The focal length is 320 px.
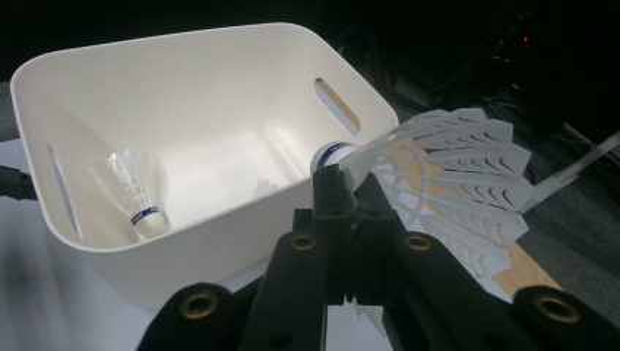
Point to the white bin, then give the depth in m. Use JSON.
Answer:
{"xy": [183, 110], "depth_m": 0.342}

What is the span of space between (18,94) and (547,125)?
5.770ft

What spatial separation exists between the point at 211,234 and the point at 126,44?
0.595ft

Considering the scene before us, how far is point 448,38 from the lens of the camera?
1.274 metres

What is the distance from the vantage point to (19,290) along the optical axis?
0.877 ft

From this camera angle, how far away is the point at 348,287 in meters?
0.081

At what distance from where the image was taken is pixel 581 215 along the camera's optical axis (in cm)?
138.8

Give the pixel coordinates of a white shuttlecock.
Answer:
[445,176]

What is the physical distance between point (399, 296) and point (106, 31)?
1.339 metres

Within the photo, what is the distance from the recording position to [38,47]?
1027 millimetres

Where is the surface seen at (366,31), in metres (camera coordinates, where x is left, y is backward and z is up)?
(-0.260, -1.448, 0.655)

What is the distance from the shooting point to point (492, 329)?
4.9 centimetres

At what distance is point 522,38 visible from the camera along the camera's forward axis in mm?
1630

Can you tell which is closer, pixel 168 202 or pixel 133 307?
pixel 133 307

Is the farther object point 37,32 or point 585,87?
point 585,87

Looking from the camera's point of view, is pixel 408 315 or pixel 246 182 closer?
pixel 408 315

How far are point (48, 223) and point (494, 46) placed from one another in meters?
1.832

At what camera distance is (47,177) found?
7.51 inches

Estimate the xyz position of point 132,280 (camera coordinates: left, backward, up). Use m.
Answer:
(0.112, -0.201, -0.067)
